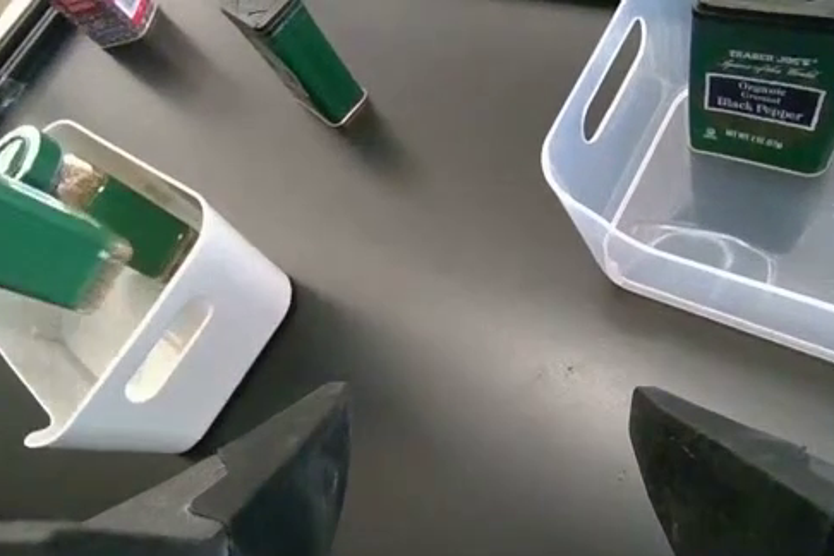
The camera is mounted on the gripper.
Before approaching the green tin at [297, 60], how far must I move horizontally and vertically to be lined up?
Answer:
left: 9.3 cm and up: 7.8 cm
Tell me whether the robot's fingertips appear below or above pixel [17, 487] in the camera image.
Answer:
above
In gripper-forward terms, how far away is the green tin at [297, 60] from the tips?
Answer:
approximately 25.1 cm
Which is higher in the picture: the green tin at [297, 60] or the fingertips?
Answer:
the green tin at [297, 60]
